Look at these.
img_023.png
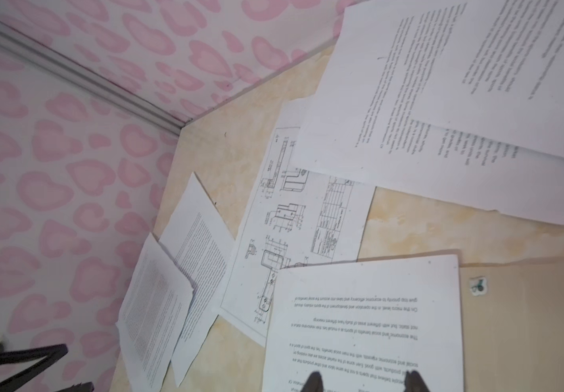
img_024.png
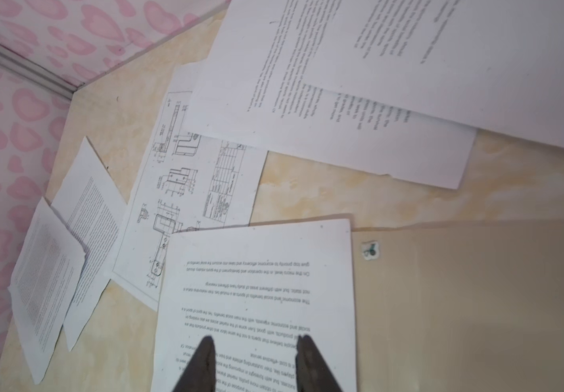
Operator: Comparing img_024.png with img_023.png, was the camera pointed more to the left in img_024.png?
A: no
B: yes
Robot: A: no
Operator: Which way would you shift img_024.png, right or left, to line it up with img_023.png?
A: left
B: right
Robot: B: right
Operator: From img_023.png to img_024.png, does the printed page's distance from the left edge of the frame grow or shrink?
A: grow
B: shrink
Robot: B: shrink
